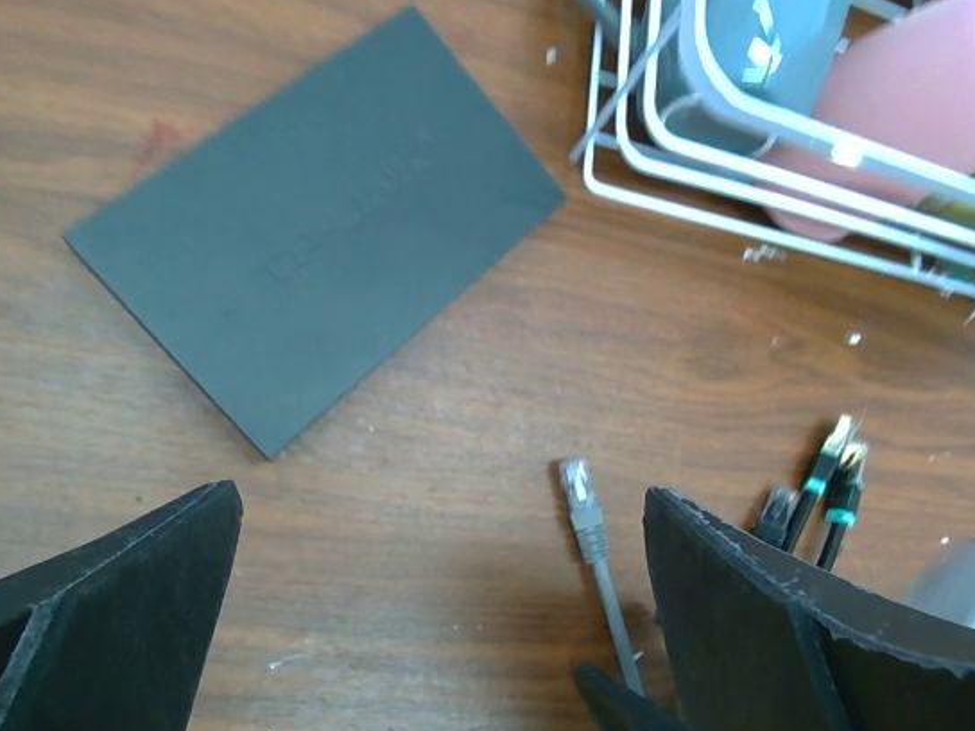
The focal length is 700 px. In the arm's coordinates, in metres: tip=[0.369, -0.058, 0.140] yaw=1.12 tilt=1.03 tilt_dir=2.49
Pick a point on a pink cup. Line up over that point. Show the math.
Pink cup: at (938, 85)
Spot straight below the gripper: (346, 497)
Offset right in the image ≈ 0.192 m
Offset up in the image ≈ 0.146 m
Image right, in the arm's axes = (cos(yaw), sin(yaw)) = (cos(1.12), sin(1.12)) = (0.436, 0.900)
Image up, in the arm's axes = (-sin(yaw), cos(yaw)) = (-0.900, 0.436)
Move = offset right × image right + offset up × image up = 0.192 × (0.436, 0.900) + 0.146 × (-0.900, 0.436) = (-0.048, 0.236) m
Target = tip + move = (0.369, -0.058) + (-0.048, 0.236) = (0.321, 0.178) m
Distance to move = √((-0.048)² + 0.236²) = 0.241 m
Lined up before the move (within 0.02 m)? 0.241 ≥ 0.02, so no
